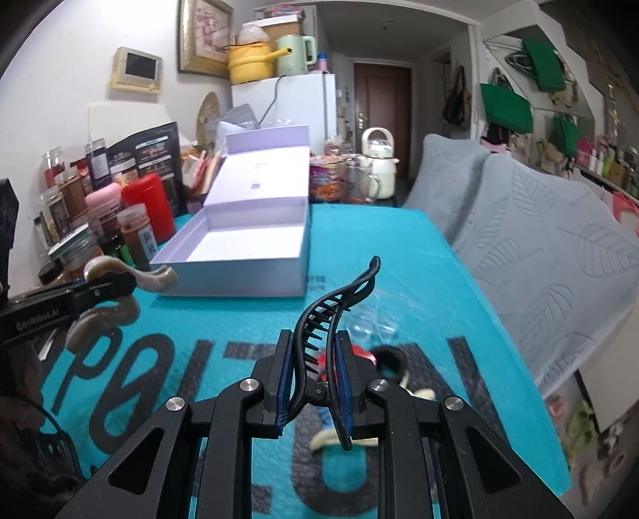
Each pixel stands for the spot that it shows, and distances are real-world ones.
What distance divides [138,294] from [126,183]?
0.331 meters

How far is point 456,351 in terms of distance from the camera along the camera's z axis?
22.6cm

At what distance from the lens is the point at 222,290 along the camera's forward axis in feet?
1.038

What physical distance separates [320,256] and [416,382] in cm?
24.8

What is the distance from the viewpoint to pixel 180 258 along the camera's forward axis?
38.1cm

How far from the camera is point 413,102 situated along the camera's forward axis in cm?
283.3

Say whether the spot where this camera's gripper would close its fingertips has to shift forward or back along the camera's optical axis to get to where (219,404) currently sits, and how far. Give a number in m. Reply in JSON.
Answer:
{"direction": "back", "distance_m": 0.063}

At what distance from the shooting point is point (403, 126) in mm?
3201

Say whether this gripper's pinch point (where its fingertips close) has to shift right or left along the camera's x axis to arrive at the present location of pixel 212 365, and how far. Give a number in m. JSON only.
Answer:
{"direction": "left", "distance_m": 0.108}

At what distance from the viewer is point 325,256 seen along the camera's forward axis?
0.392 meters

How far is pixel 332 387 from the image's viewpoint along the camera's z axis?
0.312 ft

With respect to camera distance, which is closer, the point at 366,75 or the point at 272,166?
the point at 272,166

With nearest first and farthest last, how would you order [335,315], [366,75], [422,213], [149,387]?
[335,315] → [149,387] → [422,213] → [366,75]

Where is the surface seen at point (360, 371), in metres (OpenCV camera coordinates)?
(0.018, 0.039, 0.090)

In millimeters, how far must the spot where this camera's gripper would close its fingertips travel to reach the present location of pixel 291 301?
184

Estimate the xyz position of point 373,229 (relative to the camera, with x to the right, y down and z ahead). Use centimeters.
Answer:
(11.4, -8.3, 45.8)

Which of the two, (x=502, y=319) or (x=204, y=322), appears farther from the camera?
(x=502, y=319)

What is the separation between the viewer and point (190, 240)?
416 mm

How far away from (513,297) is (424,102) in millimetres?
3565

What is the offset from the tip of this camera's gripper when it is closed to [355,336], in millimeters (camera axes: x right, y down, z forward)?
(44, 33, 130)

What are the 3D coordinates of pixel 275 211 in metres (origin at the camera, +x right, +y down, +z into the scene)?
(-0.077, -0.122, 0.480)

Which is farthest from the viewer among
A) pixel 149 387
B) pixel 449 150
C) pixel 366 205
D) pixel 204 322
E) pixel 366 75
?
pixel 366 75

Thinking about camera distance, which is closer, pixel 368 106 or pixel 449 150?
pixel 449 150

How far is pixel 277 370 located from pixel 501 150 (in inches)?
80.03

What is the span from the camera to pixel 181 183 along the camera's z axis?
21.02 inches

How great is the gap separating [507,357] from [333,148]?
2.911 ft
